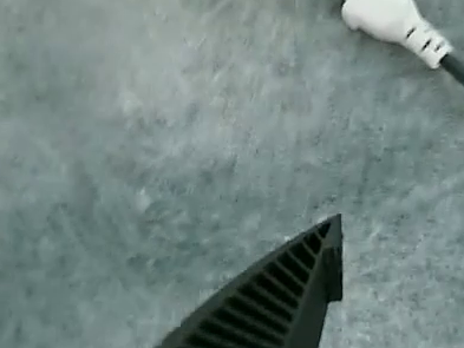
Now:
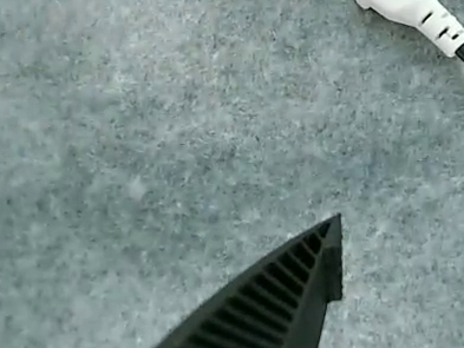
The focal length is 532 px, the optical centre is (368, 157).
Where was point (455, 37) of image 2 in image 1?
[437, 48]
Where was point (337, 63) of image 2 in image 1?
[329, 79]
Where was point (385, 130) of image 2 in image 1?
[377, 138]
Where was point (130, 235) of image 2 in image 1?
[136, 245]
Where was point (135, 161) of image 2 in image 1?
[140, 175]
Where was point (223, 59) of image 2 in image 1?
[224, 80]
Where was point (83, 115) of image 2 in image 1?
[91, 133]
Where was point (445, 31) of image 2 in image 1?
[428, 43]
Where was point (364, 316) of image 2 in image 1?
[361, 316]
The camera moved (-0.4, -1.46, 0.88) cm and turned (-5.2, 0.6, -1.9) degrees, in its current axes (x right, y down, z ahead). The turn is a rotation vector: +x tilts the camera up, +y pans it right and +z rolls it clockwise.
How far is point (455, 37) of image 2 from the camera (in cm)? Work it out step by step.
Same point in image 1: (437, 48)
Lens distortion: small
Corrected for the turn = (437, 48) rotated by (5.2, -0.6, 1.9) degrees = (437, -1)
Shift in y = -1 - 37 = -38 px
Pixels from centre = -1 - 157 = -158 px
Depth = (focal length * move down - pixels from centre * move ahead) / shift = (532 * (-1.46) - (-158) * 0.88) / (-38) = (-776.72 - (-139.04)) / (-38) = -637.68 / (-38) = 16.8 cm
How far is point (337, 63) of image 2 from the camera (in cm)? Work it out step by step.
Same point in image 1: (329, 79)
Lens distortion: small
Corrected for the turn = (329, 79) rotated by (5.2, -0.6, 1.9) degrees = (326, 27)
Shift in y = 27 - 63 = -36 px
Pixels from centre = 27 - 157 = -130 px
Depth = (focal length * move down - pixels from centre * move ahead) / shift = (532 * (-1.46) - (-130) * 0.88) / (-36) = (-776.72 - (-114.4)) / (-36) = -662.32 / (-36) = 18.4 cm
